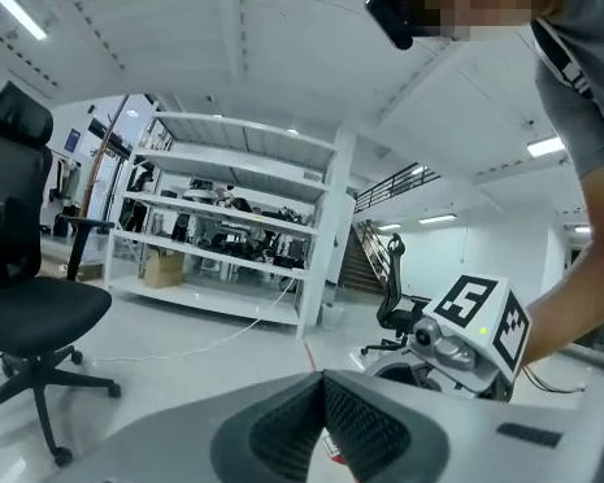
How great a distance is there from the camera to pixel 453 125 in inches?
85.23

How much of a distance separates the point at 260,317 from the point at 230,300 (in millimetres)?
455

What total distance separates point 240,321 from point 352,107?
3174mm

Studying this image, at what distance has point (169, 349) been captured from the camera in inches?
41.27

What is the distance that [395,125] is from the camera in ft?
8.773

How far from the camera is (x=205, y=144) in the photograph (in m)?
2.385

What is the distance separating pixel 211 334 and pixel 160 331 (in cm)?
40.1

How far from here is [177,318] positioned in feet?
5.118

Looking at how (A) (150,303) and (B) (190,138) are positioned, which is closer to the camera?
(A) (150,303)

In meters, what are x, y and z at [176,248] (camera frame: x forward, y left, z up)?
(1.736, 1.199, -0.038)

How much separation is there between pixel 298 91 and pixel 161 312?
10.294 feet

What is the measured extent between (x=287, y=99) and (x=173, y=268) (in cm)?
272.5

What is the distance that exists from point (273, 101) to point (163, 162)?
6.059 feet

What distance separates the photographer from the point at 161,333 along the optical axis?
1.229m

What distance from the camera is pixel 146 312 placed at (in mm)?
1484

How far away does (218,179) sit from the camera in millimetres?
2313

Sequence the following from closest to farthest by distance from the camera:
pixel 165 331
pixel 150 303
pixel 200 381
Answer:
pixel 200 381 < pixel 165 331 < pixel 150 303

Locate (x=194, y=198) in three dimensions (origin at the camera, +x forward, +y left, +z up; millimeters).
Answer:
(1993, 1140, 482)

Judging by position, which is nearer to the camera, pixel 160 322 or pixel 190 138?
pixel 160 322

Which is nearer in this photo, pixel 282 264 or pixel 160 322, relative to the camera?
pixel 160 322

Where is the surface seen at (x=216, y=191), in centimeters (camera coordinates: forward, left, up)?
(218.3, 97.2, 58.2)

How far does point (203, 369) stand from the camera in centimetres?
96.4

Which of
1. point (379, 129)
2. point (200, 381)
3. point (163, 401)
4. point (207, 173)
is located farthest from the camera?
point (379, 129)
